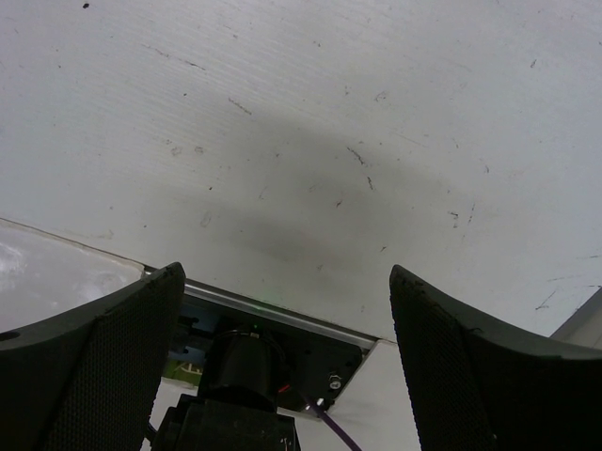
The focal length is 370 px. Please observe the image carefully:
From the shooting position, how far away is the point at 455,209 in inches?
10.27

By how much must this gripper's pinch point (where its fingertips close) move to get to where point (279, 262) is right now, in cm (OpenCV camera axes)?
(-1.0, 0.8, 13.6)

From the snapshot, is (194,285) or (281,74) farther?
(194,285)

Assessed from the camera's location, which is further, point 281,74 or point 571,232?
point 571,232

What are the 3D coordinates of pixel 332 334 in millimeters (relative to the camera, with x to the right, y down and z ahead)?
(27, 91, 324)

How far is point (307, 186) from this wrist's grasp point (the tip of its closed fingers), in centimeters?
11.5

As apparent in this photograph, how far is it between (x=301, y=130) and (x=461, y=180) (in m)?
0.114

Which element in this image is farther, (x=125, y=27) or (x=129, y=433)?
(x=125, y=27)

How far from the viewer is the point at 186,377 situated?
0.353m

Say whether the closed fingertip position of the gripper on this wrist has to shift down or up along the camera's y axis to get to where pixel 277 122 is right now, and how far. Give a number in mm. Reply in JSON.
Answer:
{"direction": "up", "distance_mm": 85}

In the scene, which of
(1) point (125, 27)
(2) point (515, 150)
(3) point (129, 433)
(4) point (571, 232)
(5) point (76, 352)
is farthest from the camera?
(4) point (571, 232)

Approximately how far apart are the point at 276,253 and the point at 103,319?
0.194 meters

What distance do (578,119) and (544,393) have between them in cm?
24.1

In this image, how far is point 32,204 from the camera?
263mm

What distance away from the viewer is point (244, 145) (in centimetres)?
23.9

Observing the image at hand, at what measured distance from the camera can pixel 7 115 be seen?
23.0 cm

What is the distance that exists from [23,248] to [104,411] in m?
0.252

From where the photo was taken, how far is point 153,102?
22.6 centimetres

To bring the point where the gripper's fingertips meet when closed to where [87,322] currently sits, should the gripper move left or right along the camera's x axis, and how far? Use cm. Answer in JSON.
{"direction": "left", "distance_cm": 4.4}

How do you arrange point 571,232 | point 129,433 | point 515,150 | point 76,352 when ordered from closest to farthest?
point 76,352 → point 129,433 → point 515,150 → point 571,232

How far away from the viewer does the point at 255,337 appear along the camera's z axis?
0.298 metres

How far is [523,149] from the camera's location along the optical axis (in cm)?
23.8

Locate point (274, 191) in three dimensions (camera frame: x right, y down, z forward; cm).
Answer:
(-1.9, -2.8, 25.5)

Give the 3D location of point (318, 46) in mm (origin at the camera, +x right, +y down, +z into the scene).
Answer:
(10, -106, 209)

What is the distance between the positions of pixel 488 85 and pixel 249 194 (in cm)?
16.5

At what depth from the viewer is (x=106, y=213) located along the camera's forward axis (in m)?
0.266

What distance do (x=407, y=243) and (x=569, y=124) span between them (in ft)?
0.415
